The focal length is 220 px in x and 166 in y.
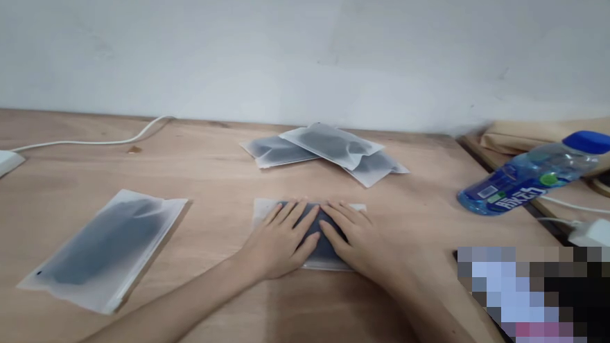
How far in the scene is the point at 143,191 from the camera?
373 millimetres

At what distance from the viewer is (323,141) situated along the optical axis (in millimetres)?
463

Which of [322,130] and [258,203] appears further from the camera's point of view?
[322,130]

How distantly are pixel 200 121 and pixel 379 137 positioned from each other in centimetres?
48.1

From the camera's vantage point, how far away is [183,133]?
508 millimetres

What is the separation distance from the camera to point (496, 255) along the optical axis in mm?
382

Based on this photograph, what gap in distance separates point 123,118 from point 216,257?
543 millimetres

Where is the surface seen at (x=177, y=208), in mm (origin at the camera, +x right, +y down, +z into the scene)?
(-210, 80, 341)

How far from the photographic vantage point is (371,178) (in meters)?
0.45

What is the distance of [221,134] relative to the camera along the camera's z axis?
20.77 inches

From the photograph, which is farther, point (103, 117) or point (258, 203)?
point (103, 117)

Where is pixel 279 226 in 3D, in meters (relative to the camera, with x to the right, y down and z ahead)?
(-0.038, 0.105, 0.327)

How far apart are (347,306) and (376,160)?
12.38 inches

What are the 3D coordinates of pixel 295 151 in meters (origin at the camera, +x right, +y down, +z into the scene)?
(-0.022, -0.057, 0.466)

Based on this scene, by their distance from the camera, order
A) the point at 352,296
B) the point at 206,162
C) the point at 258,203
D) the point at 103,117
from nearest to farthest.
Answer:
1. the point at 352,296
2. the point at 258,203
3. the point at 206,162
4. the point at 103,117

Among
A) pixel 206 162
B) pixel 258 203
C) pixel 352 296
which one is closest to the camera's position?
pixel 352 296

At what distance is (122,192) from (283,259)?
30.9 centimetres

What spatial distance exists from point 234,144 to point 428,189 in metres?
0.42

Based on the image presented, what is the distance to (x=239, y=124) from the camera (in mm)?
586

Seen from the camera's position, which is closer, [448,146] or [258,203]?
[258,203]

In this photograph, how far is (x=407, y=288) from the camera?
27.5cm

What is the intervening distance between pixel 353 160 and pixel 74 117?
0.71 m

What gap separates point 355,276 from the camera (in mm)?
328
